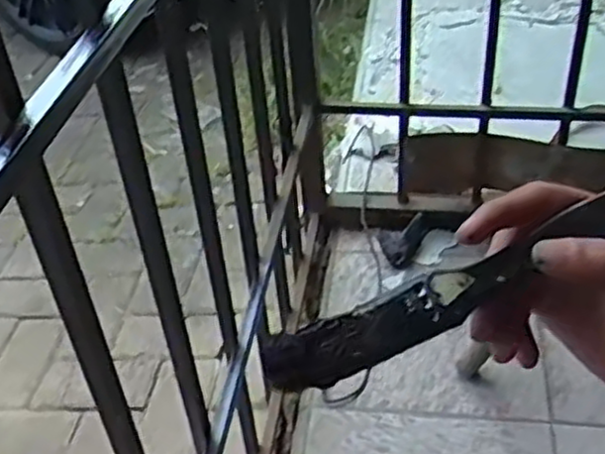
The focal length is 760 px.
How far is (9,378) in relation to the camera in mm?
1300

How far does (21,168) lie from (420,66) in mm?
1264

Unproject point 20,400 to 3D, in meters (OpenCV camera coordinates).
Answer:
(-0.466, 0.287, 1.267)

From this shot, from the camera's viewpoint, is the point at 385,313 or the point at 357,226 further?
the point at 357,226

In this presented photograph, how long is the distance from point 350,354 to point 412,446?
0.66 metres

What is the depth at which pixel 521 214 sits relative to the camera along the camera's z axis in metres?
0.31

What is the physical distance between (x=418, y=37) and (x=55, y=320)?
94.3 centimetres

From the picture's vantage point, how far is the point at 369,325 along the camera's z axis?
30.7 centimetres

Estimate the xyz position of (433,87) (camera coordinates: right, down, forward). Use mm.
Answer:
(250, -266, 1450)

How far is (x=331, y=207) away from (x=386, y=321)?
92.3 cm

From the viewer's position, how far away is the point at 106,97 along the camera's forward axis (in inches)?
18.45

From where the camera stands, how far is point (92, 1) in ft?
1.41

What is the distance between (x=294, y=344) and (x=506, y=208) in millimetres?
102

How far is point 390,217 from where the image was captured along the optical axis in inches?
47.35

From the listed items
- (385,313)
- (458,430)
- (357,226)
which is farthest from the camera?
(357,226)

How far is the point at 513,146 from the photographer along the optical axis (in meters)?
1.11

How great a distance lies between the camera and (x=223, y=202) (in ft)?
2.63

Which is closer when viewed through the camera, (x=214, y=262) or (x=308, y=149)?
(x=214, y=262)

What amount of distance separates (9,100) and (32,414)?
1.00 metres

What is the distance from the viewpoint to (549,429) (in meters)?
0.91

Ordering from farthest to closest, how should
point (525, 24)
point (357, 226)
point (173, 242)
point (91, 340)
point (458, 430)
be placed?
1. point (525, 24)
2. point (173, 242)
3. point (357, 226)
4. point (458, 430)
5. point (91, 340)

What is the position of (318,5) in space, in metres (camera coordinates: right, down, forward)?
(0.037, -0.519, 1.787)

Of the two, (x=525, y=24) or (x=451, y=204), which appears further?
(x=525, y=24)
